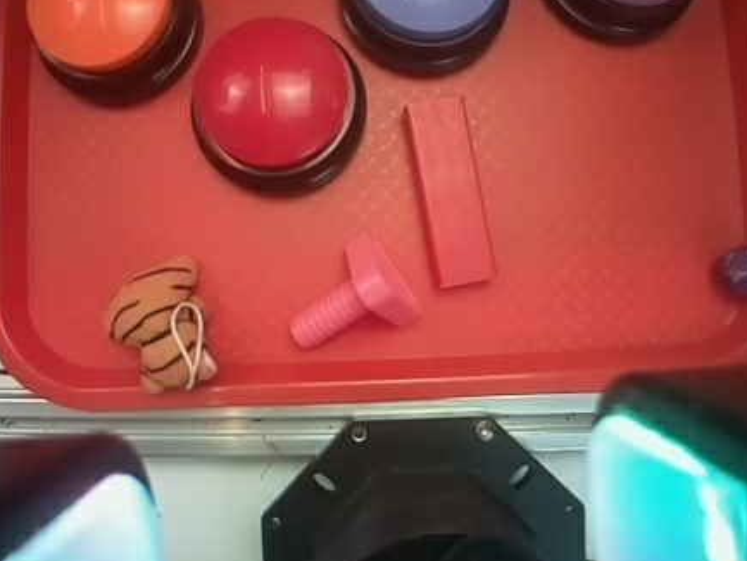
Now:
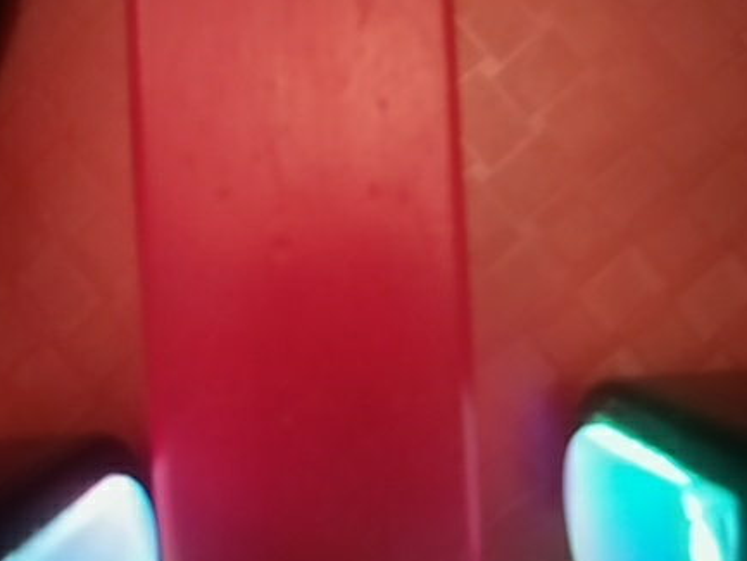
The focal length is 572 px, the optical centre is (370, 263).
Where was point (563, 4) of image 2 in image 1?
[489, 109]
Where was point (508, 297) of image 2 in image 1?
[485, 172]
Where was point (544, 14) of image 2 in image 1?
[485, 111]
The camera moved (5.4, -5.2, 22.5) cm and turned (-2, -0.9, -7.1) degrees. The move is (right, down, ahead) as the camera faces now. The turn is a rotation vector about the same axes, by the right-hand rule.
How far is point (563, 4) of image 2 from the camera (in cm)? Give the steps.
Same point in image 1: (489, 109)
Lens distortion: small
With the camera's turn undone = (489, 109) rotated by (2, 0.9, 7.1) degrees = (519, 104)
Shift in y = 104 - 4 = 100 px
Pixels from centre = 104 - 263 = -159 px
Depth = (focal length * move down - pixels from centre * move ahead) / shift = (572 * (-5.2) - (-159) * 22.5) / 100 = (-2974.4 - (-3577.5)) / 100 = 603.1 / 100 = 6.0 cm
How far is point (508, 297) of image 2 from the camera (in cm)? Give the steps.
Same point in image 1: (485, 172)
Lens distortion: small
With the camera's turn undone = (485, 172) rotated by (2, 0.9, 7.1) degrees = (507, 167)
Shift in y = 167 - 297 = -130 px
Pixels from centre = 167 - 263 = -96 px
Depth = (focal length * move down - pixels from centre * move ahead) / shift = (572 * (-5.2) - (-96) * 22.5) / (-130) = (-2974.4 - (-2160)) / (-130) = -814.4 / (-130) = 6.3 cm
